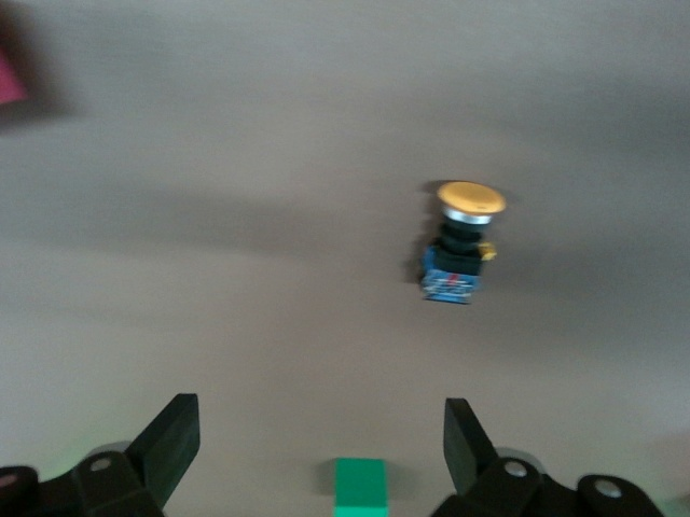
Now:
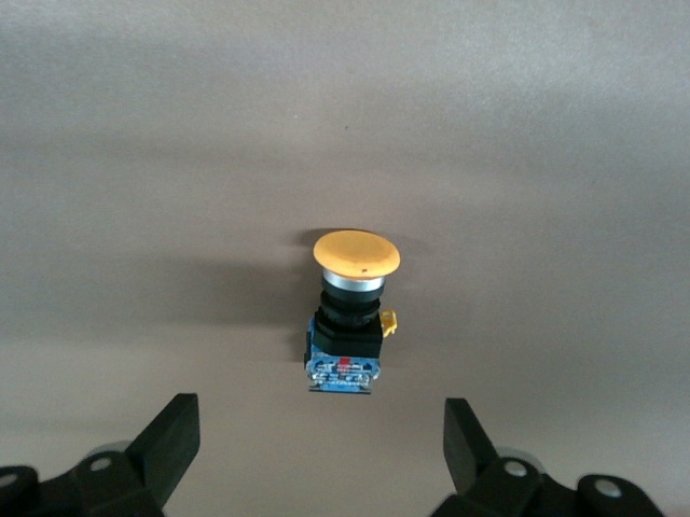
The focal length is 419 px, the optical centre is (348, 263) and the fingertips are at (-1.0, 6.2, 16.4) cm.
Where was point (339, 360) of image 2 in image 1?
[449, 276]
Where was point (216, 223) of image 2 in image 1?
[367, 173]
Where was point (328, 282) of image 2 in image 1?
[448, 217]
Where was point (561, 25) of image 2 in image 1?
[638, 32]
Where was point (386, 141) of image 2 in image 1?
[499, 117]
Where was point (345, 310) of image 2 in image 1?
[459, 237]
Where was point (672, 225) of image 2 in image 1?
out of view
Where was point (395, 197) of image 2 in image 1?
[500, 158]
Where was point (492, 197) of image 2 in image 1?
[573, 161]
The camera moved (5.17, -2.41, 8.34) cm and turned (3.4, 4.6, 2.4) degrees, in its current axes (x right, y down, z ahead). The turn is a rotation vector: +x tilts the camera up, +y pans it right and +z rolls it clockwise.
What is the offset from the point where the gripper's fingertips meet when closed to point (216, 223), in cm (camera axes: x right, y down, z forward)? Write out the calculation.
In image 1: (367, 173)
Lens distortion: small
Corrected for the turn = (367, 173) rotated by (-3.4, -4.6, -2.4) degrees = (330, 199)
Parallax in x = 330 - 216 = 114 px
Pixels from centre = 330 - 348 = -18 px
Depth = (focal length * move right - pixels from centre * move ahead) / parallax = (419 * 5.17 - (-18) * 8.34) / 114 = (2166.23 - (-150.12)) / 114 = 2316.35 / 114 = 20.3 cm
Right of the camera = (x - centre x) * depth / focal length = (216 - 348) * 20.3 / 419 = -6.4 cm
Down from the camera = (y - centre y) * depth / focal length = (223 - 263) * 20.3 / 419 = -1.9 cm
Offset = (right, down, depth) - fingertips = (-6.4, -1.9, 20.3) - (-1.0, 6.2, 16.4) = (-5.4, -8.1, 3.9) cm
Would the fingertips close on that exact spot? no
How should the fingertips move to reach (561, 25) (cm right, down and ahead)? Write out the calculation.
In image 1: (638, 32)
Lens distortion: small
Corrected for the turn = (638, 32) rotated by (-3.4, -4.6, -2.4) degrees = (575, 63)
Parallax in y = 63 - 25 = 38 px
Pixels from centre = 63 - 263 = -200 px
Depth = (focal length * move down - pixels from centre * move ahead) / parallax = (419 * (-2.41) - (-200) * 8.34) / 38 = (-1009.79 - (-1668)) / 38 = 658.21 / 38 = 17.3 cm
Right of the camera = (x - centre x) * depth / focal length = (561 - 348) * 17.3 / 419 = 8.8 cm
Down from the camera = (y - centre y) * depth / focal length = (25 - 263) * 17.3 / 419 = -9.8 cm
Offset = (right, down, depth) - fingertips = (8.8, -9.8, 17.3) - (-1.0, 6.2, 16.4) = (9.8, -16.0, 0.9) cm
Would the fingertips close on that exact spot? no
